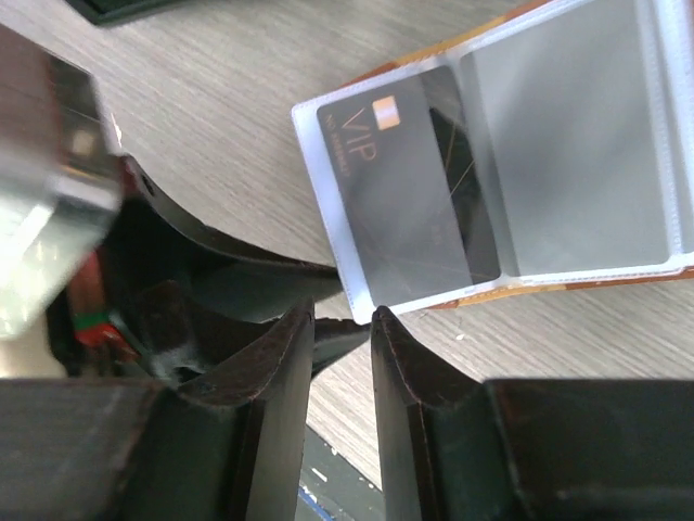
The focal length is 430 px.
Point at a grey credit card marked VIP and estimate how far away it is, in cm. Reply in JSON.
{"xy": [380, 136], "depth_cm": 17.0}
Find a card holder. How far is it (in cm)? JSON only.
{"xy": [512, 160], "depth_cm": 16.3}
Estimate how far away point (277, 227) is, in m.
0.242
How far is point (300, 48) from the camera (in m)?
0.199
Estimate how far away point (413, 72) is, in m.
0.168
